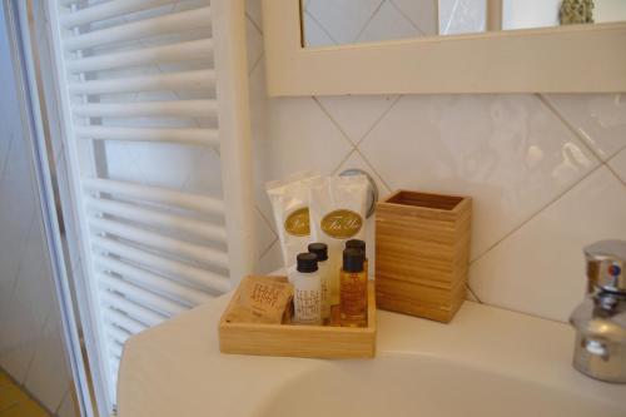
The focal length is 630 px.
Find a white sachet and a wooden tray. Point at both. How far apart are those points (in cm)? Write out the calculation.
White sachet: at (338, 219), depth ≈ 62.4 cm
Wooden tray: at (299, 337), depth ≈ 57.5 cm
Offset in the image plane ≈ 11.3 cm
Depth offset = 62.4 - 57.5 = 4.9 cm
Distance = √(offset in the image plane² + depth offset²) = √(11.3² + 4.9²) = 12.3 cm
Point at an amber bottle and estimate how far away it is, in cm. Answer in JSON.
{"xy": [353, 289], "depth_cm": 59.3}
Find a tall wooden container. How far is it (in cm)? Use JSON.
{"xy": [422, 253], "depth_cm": 61.2}
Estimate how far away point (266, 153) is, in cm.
81.2
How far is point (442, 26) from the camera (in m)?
0.620
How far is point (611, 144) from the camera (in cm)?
56.2
